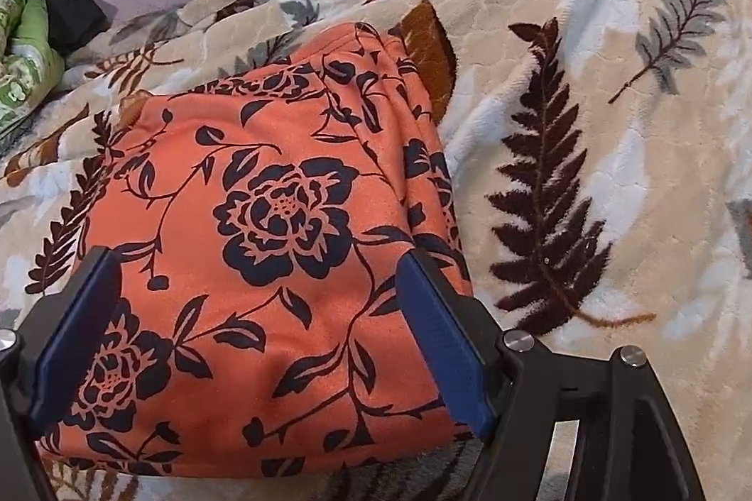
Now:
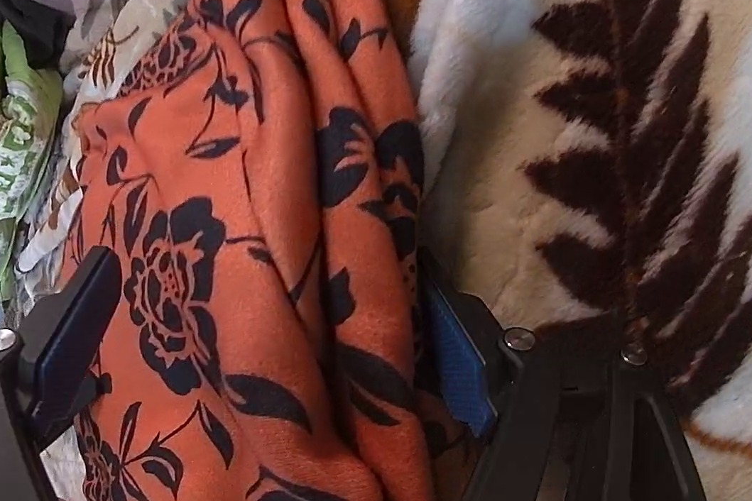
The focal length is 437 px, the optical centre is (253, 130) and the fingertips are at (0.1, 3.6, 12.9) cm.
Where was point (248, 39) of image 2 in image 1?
[370, 92]
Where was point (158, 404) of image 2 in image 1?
[234, 292]
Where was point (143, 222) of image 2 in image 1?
[252, 170]
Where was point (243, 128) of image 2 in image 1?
[359, 134]
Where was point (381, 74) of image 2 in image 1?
[432, 133]
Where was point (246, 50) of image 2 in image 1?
[367, 97]
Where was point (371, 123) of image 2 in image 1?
[426, 150]
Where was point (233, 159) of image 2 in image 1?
[352, 145]
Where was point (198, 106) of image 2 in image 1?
[316, 116]
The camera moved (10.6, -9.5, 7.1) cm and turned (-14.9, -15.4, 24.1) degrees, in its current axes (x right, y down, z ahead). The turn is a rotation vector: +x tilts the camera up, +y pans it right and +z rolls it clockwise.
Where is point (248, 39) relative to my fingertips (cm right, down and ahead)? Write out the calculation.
Same point in image 1: (370, 92)
Lens distortion: small
With the camera's turn undone = (370, 92) rotated by (14.9, 15.4, -24.1) degrees = (462, -120)
Parallax in x = 462 - 248 = 214 px
Pixels from centre = 462 - 253 = 209 px
Depth = (focal length · move right - pixels from centre · move ahead) / parallax = (437 · 10.6 - 209 · 7.1) / 214 = (4632.2 - 1483.9) / 214 = 3148.3 / 214 = 14.7 cm
Right of the camera = (x - centre x) · depth / focal length = (248 - 253) · 14.7 / 437 = -0.2 cm
Down from the camera = (y - centre y) · depth / focal length = (39 - 130) · 14.7 / 437 = -3.1 cm
From the fingertips = (right, down, depth) - fingertips = (-0.2, -3.1, 14.7) - (0.1, 3.6, 12.9) = (-0.3, -6.7, 1.8) cm
Between the fingers? no
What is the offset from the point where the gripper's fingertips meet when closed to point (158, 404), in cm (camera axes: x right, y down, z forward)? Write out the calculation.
Same point in image 1: (234, 292)
Lens distortion: too large to triangulate
Depth ≈ 14.4 cm
Right of the camera ≈ -3.7 cm
Down from the camera ≈ 10.8 cm
From the fingertips = (right, down, depth) - fingertips = (-3.7, 10.8, 14.4) - (0.1, 3.6, 12.9) = (-3.8, 7.2, 1.5) cm
Between the fingers? no
